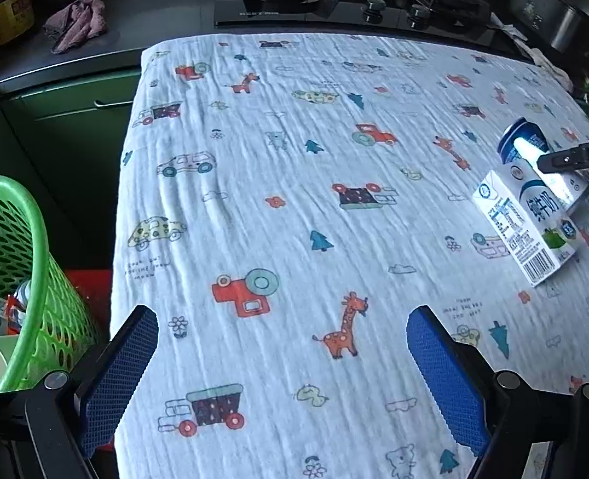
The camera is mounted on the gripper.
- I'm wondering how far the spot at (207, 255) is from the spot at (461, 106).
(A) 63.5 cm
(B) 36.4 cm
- (B) 36.4 cm
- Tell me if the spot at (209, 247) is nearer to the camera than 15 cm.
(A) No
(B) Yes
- (A) No
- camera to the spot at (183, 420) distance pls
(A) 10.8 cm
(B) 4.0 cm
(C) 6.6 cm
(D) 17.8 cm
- (D) 17.8 cm
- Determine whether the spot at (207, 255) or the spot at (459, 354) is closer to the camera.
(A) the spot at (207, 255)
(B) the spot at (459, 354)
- (B) the spot at (459, 354)
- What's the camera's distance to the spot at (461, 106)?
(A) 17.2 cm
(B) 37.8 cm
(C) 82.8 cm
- (B) 37.8 cm
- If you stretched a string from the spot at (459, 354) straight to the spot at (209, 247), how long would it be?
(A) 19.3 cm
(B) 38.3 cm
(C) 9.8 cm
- (A) 19.3 cm
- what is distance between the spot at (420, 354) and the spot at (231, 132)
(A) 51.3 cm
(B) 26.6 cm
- (B) 26.6 cm
